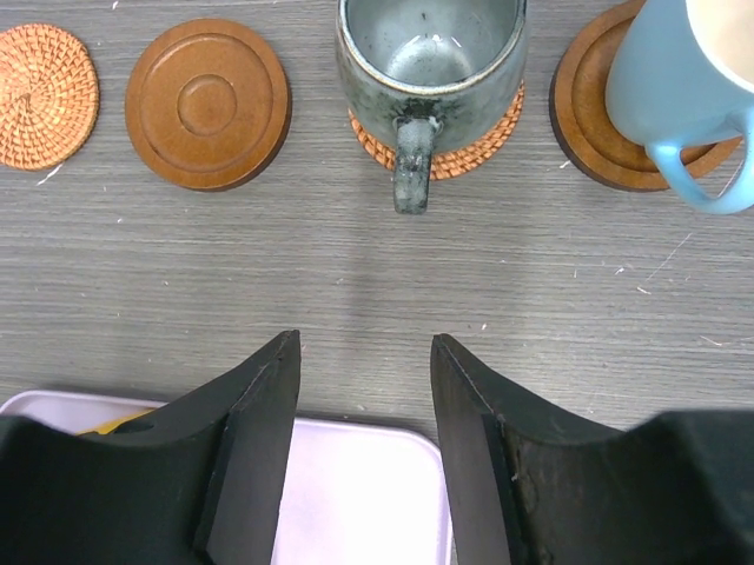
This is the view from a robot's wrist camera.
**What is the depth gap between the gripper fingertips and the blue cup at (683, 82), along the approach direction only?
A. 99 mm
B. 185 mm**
A

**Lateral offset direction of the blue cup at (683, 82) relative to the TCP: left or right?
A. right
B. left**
A

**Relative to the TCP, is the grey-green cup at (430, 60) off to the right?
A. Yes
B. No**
A

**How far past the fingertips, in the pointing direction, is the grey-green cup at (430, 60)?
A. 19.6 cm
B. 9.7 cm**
A

